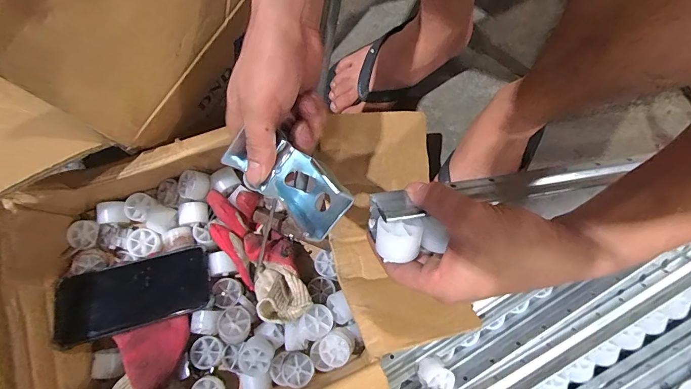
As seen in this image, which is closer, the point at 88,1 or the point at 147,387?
the point at 88,1

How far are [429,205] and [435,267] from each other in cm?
4.6

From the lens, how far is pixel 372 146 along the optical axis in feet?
1.326

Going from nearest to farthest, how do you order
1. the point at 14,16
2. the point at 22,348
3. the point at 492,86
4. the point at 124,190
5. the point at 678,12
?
1. the point at 678,12
2. the point at 14,16
3. the point at 22,348
4. the point at 124,190
5. the point at 492,86

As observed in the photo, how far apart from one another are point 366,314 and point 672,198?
0.825ft

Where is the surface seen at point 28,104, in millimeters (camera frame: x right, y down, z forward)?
(-310, -88, 354)

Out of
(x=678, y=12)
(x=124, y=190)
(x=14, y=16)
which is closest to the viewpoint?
(x=678, y=12)

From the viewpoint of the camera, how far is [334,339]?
39.9 centimetres

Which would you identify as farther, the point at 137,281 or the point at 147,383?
the point at 137,281

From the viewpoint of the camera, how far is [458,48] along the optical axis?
502mm

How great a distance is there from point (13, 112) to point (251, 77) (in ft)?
0.888

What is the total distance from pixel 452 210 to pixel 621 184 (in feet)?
0.407

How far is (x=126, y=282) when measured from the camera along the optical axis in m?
0.418

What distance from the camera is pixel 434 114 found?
0.524 meters

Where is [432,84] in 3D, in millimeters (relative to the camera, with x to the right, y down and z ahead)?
(126, -159, 527)

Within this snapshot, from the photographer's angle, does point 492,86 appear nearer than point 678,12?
No

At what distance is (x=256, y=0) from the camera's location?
0.254 m

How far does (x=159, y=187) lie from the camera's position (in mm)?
465

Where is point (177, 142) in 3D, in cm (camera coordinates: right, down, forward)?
(-17.6, -5.4, 37.9)

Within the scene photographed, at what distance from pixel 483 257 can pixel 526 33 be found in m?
0.458

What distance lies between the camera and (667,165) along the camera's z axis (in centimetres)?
24.5

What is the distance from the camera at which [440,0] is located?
38.6 centimetres

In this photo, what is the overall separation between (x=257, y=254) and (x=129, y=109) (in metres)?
0.205
